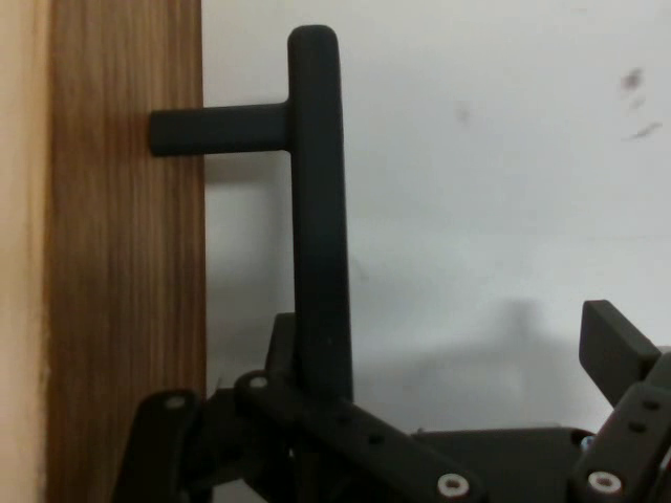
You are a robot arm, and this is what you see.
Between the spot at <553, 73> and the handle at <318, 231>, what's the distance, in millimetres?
The distance separating the spot at <553, 73> and the handle at <318, 231> is roughly 130 millimetres.
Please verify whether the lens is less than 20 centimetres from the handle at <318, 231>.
yes
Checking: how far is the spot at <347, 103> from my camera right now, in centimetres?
From the viewpoint of this photo, the spot at <347, 103> is 24.5 centimetres away.
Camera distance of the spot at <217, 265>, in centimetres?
The camera is separated from the spot at <217, 265> by 24.1 centimetres.
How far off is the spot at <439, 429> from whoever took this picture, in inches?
Measured from the camera, the spot at <439, 429> is 8.7 inches away.
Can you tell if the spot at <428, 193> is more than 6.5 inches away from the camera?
yes
